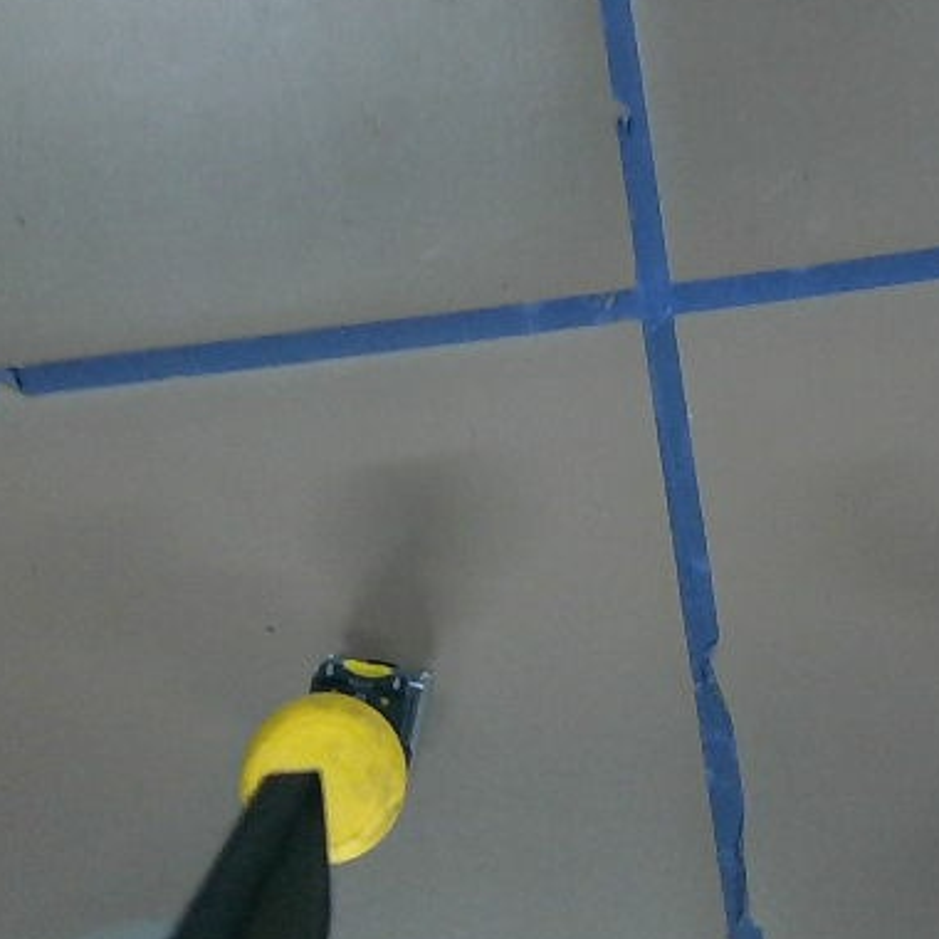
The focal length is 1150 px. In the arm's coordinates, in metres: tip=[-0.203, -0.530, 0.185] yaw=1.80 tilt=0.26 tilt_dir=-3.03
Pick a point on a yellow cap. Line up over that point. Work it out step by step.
Yellow cap: pixel (334, 735)
Where the gripper would land: (609, 663)
Offset right in the image ≈ -0.069 m
Offset up in the image ≈ -0.009 m
Image right, in the arm's axes = (cos(yaw), sin(yaw)) = (cos(1.80), sin(1.80)) = (-0.227, 0.974)
Image up, in the arm's axes = (-sin(yaw), cos(yaw)) = (-0.974, -0.227)
Move = offset right * image right + offset up * image up = -0.069 * (-0.227, 0.974) + (-0.009) * (-0.974, -0.227) = (0.024, -0.065) m
Target = tip + move = (-0.203, -0.530) + (0.024, -0.065) = (-0.179, -0.595) m
Distance to move = sqrt(0.024^2 + (-0.065)^2) = 0.069 m
Lined up already (within 0.02 m)? 0.069 >= 0.02, so no
